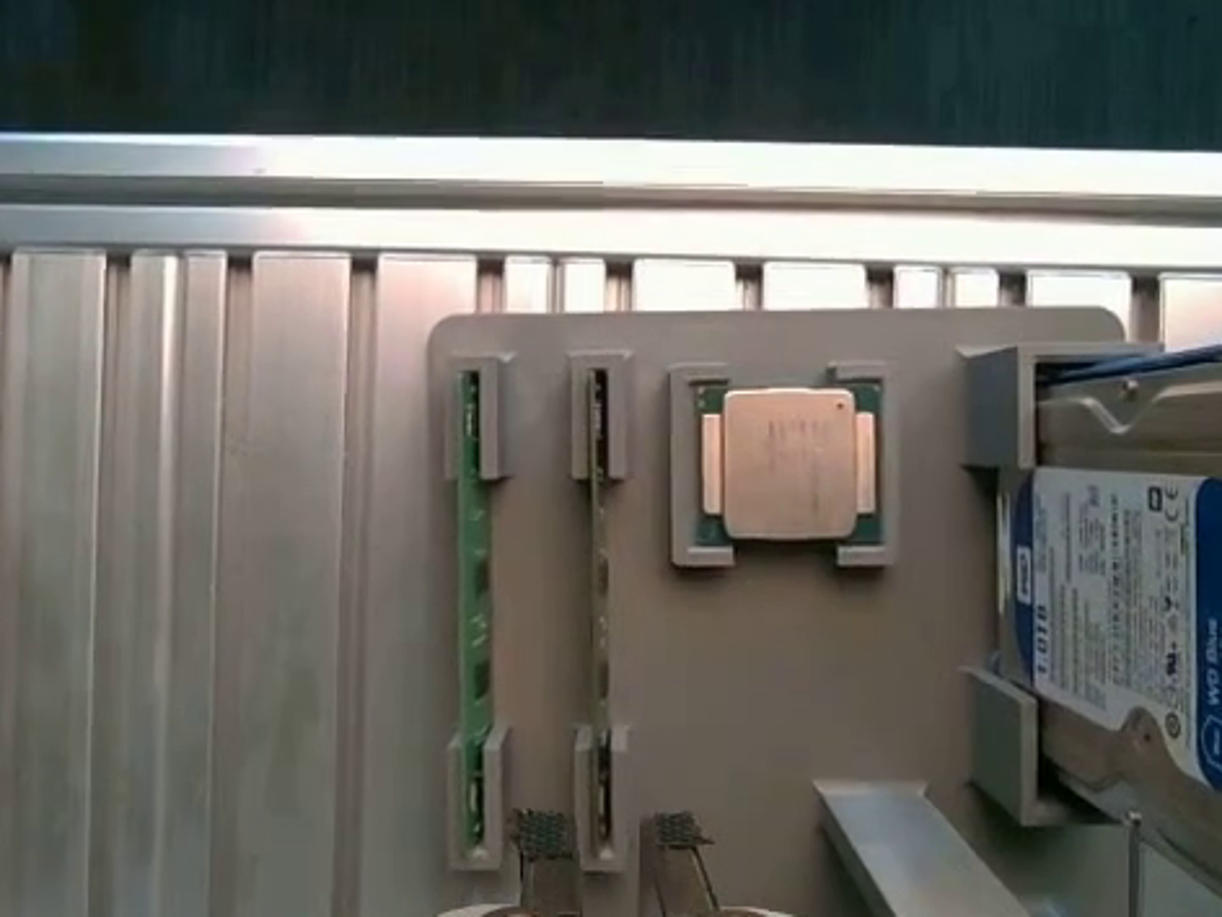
Tell me the width of the square silver processor @ column 788, row 436 in the real world. Answer in mm.
Roughly 38 millimeters.
What's the distance to the square silver processor @ column 788, row 436 from the camera position? Answer in mm.
Roughly 292 millimeters.
Measure the square silver processor @ column 788, row 436 to the hard drive @ column 1187, row 545, straight line. Answer in mm.
Roughly 112 millimeters.
